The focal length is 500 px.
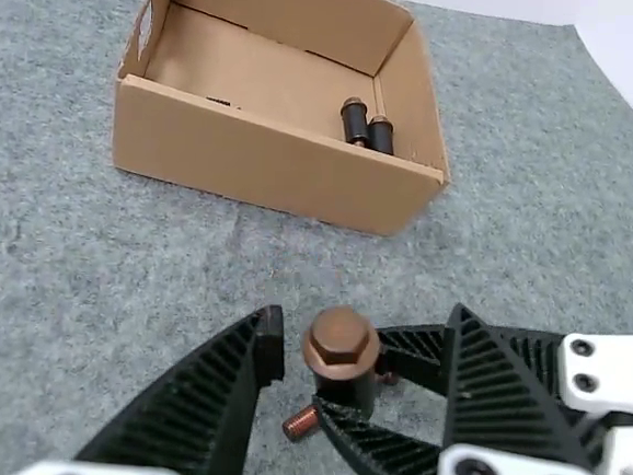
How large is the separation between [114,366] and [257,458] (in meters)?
0.080

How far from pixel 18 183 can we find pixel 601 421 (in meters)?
0.283

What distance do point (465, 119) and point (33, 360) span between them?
39.0 cm

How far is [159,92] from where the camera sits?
9.38 inches

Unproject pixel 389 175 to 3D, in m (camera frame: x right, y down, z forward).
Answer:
(0.041, -0.035, 0.284)

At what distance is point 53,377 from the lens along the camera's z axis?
225 millimetres

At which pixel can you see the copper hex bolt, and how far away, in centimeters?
(342, 347), 12.9 centimeters

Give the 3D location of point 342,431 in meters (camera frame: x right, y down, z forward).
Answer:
(0.007, 0.050, 0.128)

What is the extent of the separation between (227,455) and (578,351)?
0.323ft

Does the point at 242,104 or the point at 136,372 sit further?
the point at 242,104

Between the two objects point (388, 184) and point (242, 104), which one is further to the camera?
point (242, 104)

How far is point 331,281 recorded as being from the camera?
29.8 cm

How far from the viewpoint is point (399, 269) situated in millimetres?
324

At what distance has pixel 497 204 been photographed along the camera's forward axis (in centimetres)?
40.8

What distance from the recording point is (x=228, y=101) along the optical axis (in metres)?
0.352

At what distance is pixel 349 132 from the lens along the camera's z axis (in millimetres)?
359

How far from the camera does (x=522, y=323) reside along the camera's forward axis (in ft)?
1.118

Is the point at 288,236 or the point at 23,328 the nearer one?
the point at 23,328
